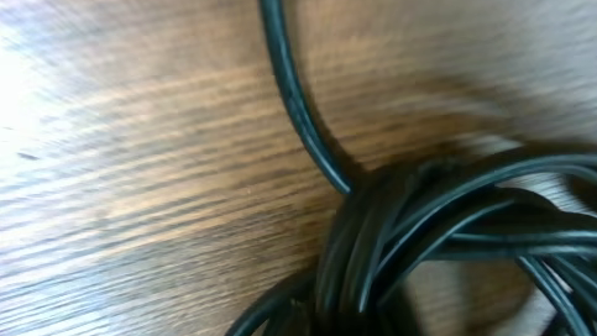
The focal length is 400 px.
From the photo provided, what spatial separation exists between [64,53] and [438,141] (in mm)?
94

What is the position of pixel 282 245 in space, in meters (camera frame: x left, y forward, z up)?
(0.004, 0.114, -0.022)

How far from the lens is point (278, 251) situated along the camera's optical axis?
0.376 ft

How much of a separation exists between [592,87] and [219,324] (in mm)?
134

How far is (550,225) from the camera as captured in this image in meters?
0.100

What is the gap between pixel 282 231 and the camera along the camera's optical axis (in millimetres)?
113

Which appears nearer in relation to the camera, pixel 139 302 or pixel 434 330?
pixel 139 302

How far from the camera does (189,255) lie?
0.111 metres

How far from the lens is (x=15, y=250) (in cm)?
10.2

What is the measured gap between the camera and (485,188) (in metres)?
0.105

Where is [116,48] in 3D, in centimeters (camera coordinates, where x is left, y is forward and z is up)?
(3.9, 9.2, 2.6)

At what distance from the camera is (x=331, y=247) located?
0.094 meters

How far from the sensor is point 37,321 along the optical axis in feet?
0.359

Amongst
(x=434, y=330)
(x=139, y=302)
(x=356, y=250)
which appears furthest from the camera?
(x=434, y=330)

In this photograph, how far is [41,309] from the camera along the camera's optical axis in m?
0.108

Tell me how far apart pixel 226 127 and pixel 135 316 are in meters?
0.059

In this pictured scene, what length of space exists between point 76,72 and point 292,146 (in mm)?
51

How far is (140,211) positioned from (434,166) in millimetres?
78

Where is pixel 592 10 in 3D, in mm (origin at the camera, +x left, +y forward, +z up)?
(-84, 107, 45)

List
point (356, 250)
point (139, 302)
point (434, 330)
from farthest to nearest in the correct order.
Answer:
1. point (434, 330)
2. point (139, 302)
3. point (356, 250)

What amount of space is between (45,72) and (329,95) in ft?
0.207

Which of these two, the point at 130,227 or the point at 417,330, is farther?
the point at 417,330

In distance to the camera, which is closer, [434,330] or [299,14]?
[299,14]
